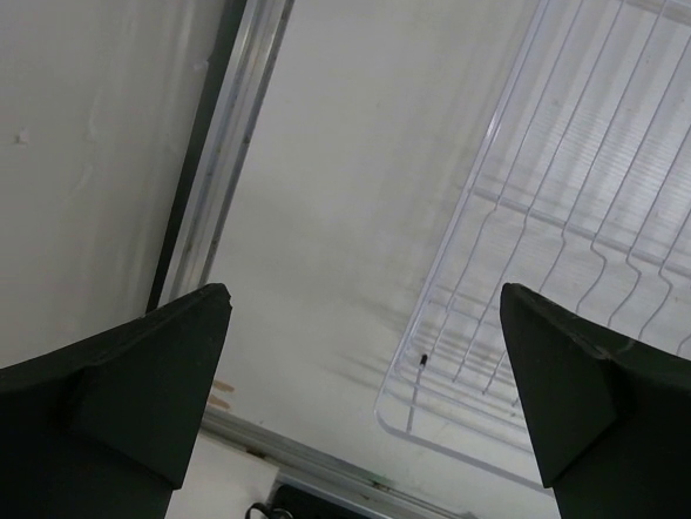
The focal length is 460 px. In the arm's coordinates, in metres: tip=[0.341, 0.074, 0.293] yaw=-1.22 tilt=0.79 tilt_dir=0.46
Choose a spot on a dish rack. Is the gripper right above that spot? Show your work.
Dish rack: at (605, 199)
Going straight down, the gripper lands at: (403, 228)
Error right in the image ≈ 0.179 m
Error up in the image ≈ 0.027 m
Image right, in the arm's axes = (cos(yaw), sin(yaw)) = (cos(-1.22), sin(-1.22)) = (0.344, -0.939)
Image up, in the arm's axes = (-sin(yaw), cos(yaw)) = (0.939, 0.344)
Move = error right × image right + error up × image up = 0.179 × (0.344, -0.939) + 0.027 × (0.939, 0.344) = (0.087, -0.159) m
New position = tip + move = (0.341, 0.074) + (0.087, -0.159) = (0.428, -0.085) m
Distance to move = √(0.087² + (-0.159)²) = 0.181 m
Lined up (within 0.02 m)? 0.181 ≥ 0.02, so no
